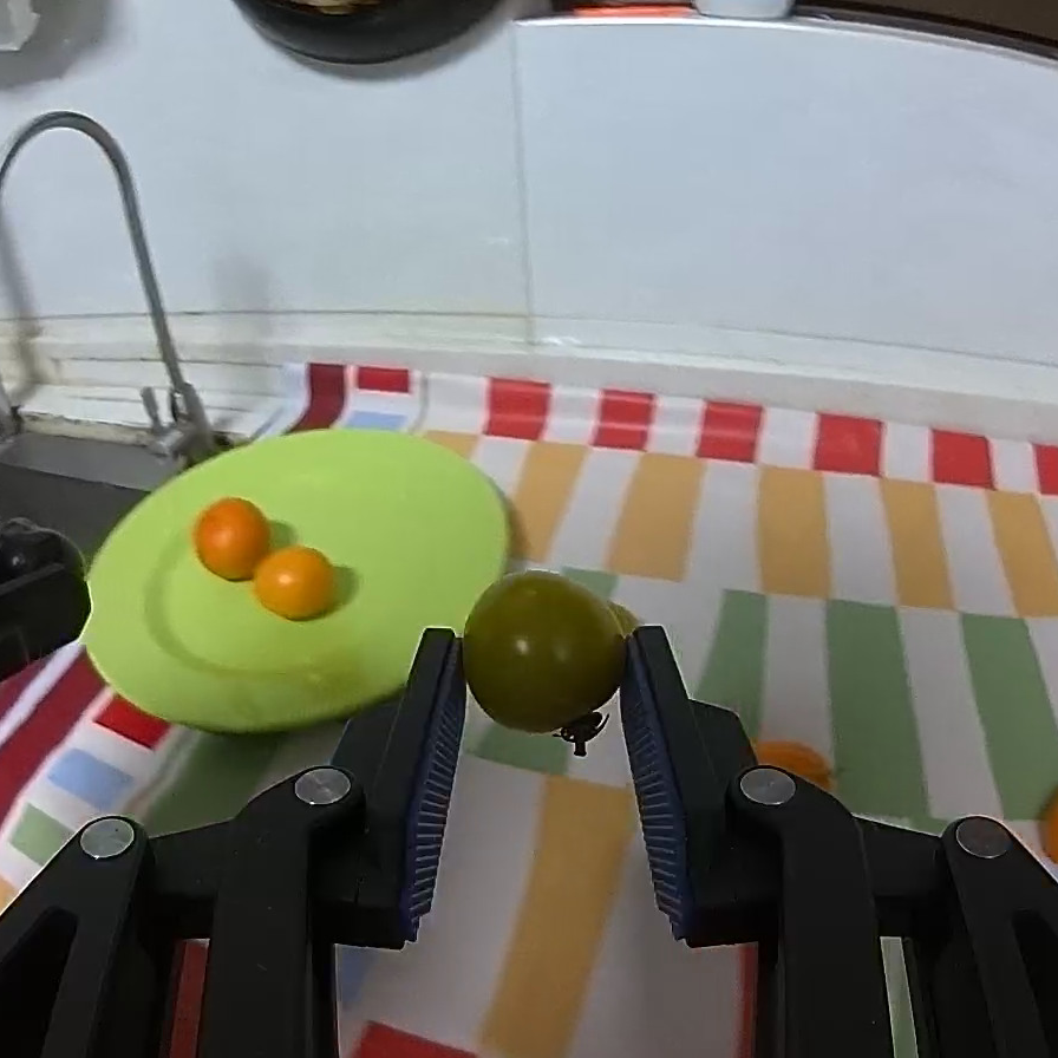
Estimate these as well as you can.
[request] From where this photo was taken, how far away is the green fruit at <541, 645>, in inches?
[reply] Somewhere near 4.4 inches.
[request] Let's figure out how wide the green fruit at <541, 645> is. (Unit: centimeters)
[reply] It measures about 2.6 centimeters.
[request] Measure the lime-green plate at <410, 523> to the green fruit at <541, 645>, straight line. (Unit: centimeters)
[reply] About 26.7 centimeters.
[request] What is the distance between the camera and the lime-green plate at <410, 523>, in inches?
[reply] Somewhere near 14.5 inches.
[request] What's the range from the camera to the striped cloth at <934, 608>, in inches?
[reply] Looks like 12.0 inches.
